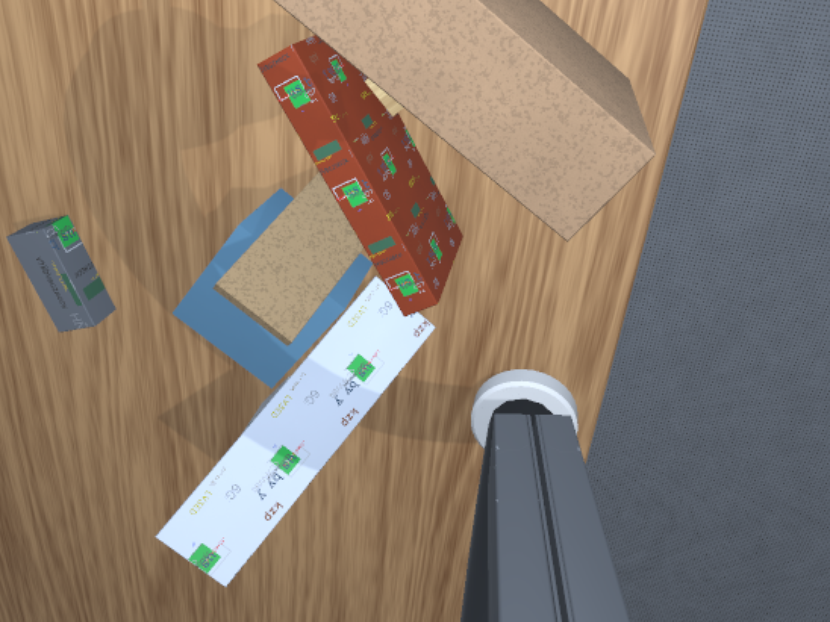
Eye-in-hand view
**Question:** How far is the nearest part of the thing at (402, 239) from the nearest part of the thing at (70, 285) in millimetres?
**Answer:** 278

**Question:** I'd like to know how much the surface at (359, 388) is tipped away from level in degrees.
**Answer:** 37

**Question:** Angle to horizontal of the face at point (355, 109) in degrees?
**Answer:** 90

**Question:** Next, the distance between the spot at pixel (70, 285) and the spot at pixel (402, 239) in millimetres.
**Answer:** 330

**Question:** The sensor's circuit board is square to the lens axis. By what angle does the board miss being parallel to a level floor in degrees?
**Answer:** 32

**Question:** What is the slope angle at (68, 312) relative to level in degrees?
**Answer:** 0

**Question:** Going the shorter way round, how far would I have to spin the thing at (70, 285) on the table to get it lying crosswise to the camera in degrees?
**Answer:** 74

